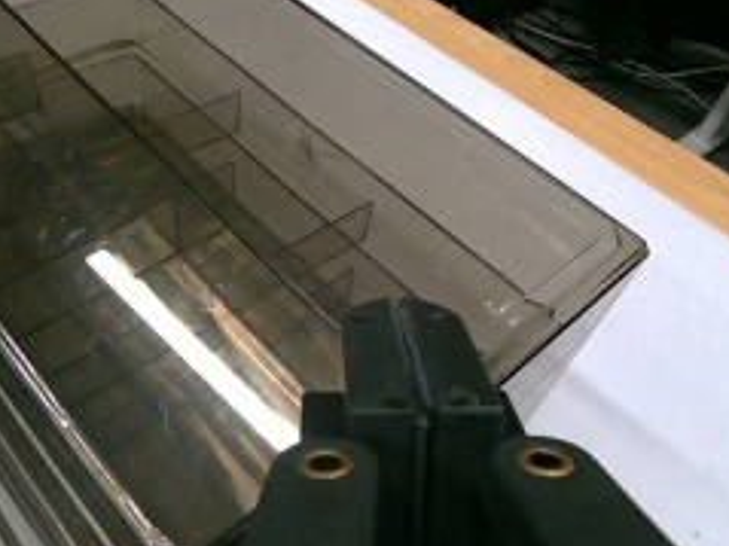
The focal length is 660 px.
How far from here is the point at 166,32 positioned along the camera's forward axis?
265mm

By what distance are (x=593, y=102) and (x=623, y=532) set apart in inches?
15.81

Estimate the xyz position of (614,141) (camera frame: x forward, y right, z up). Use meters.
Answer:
(0.395, 0.145, 0.076)

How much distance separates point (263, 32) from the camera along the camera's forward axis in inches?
9.16

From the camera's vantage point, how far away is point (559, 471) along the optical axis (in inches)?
2.75

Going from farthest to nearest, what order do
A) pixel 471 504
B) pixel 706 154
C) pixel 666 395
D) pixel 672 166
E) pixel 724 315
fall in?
pixel 706 154 → pixel 672 166 → pixel 724 315 → pixel 666 395 → pixel 471 504

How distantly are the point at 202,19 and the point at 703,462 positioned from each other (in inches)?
9.64

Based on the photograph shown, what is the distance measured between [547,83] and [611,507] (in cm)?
40.0

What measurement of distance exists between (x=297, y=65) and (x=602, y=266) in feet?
0.423

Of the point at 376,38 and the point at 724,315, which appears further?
the point at 376,38

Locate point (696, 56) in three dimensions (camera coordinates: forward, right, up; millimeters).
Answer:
(1860, 901, 586)

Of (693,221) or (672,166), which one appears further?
(672,166)

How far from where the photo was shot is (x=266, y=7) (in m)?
0.229

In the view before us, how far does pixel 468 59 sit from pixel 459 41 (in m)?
0.023

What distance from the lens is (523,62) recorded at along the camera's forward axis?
440mm

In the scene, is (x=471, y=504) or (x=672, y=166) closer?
(x=471, y=504)

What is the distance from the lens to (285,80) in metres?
0.232

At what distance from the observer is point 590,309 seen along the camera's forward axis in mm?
138

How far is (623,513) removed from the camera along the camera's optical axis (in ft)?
0.205

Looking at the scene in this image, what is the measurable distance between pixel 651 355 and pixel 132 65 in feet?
0.808

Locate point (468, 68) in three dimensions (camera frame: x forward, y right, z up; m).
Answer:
(0.397, 0.060, 0.119)

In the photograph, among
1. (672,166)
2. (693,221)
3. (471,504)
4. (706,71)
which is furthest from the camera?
(706,71)

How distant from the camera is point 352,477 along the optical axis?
70 mm
